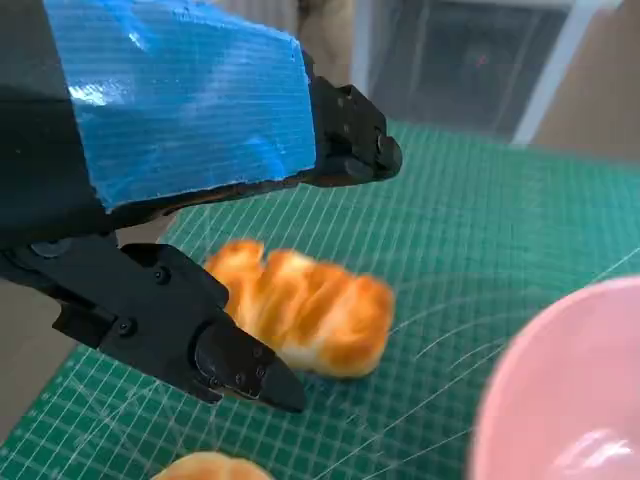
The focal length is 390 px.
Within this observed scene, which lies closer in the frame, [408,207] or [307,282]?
[307,282]

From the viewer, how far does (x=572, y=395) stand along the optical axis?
171 mm

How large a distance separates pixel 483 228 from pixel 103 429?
0.883 ft

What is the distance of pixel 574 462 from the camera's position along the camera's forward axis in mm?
184

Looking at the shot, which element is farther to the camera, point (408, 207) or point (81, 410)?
point (408, 207)

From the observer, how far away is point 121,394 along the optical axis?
0.215 m

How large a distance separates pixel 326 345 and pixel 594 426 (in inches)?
5.22

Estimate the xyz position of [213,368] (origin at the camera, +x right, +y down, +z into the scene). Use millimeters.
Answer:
(-24, 29, 91)

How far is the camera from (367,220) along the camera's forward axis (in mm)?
291

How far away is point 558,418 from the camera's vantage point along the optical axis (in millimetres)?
172

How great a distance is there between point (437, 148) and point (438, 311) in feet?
0.535

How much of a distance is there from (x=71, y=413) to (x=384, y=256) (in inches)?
8.10

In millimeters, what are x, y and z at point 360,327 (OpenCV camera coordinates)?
(21, 42, 193)

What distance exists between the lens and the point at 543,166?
325 millimetres

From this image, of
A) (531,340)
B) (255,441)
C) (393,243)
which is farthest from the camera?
(393,243)

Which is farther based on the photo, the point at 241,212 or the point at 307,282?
the point at 241,212

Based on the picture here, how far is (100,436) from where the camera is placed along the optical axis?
0.201m

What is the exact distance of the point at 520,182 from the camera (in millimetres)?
314

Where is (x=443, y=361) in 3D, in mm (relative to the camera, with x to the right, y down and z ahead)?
(71, 68, 223)

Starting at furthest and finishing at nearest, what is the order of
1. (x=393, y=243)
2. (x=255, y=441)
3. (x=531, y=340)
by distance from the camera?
1. (x=393, y=243)
2. (x=255, y=441)
3. (x=531, y=340)

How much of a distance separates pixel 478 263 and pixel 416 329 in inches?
2.71

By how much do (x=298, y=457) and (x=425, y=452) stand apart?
6.3 centimetres

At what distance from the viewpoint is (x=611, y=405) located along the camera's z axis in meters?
0.180
